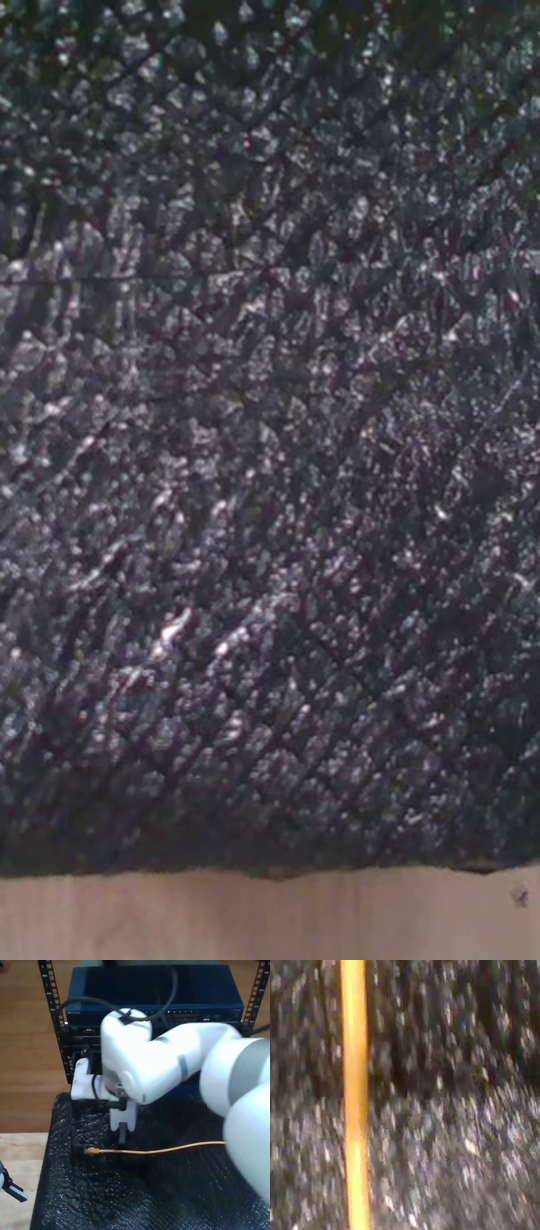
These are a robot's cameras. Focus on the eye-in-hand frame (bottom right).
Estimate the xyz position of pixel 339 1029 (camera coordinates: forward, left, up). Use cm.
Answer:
(21.3, 1.7, 1.7)

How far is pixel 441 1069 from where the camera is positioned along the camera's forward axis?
0.717 feet

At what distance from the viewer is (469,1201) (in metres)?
0.23

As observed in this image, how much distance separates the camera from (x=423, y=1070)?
21.8 centimetres

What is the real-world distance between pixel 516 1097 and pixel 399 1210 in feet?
0.15

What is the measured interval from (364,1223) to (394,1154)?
2.2 centimetres

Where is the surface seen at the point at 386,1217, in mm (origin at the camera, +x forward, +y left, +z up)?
(232, 5, -35)

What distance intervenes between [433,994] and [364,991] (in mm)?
18

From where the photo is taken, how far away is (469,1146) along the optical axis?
0.23 m

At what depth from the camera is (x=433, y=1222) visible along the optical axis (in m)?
0.23

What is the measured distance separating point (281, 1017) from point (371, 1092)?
31 millimetres

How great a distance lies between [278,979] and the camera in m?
0.21

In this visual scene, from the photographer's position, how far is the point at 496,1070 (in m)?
0.22

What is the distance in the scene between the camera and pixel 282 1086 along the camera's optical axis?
0.22 meters

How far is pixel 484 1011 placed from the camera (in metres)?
0.21

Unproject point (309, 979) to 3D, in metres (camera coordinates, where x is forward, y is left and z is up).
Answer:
(0.207, 0.024, 0.029)

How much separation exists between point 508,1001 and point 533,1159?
4.7 cm

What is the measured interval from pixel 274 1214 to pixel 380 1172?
0.03 metres
